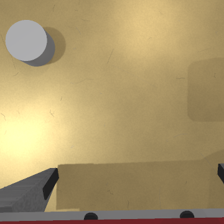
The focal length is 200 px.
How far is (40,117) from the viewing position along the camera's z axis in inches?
5.27

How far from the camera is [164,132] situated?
0.420ft

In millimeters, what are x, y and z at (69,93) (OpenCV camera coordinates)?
(-27, -12, 133)

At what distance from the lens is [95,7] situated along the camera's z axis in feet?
0.43

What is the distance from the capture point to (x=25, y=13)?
0.446 feet

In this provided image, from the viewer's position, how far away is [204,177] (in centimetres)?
12.6

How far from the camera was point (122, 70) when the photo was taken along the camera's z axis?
5.14 inches

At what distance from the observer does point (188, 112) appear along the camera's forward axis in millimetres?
127

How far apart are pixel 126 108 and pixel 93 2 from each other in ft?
0.23

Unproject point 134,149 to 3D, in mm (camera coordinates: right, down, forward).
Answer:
(15, 24, 129)

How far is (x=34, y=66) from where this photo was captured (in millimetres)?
135

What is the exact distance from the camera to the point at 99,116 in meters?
0.13

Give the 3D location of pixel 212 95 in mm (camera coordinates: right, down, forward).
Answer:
(64, -11, 126)

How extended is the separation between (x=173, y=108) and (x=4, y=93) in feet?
0.35
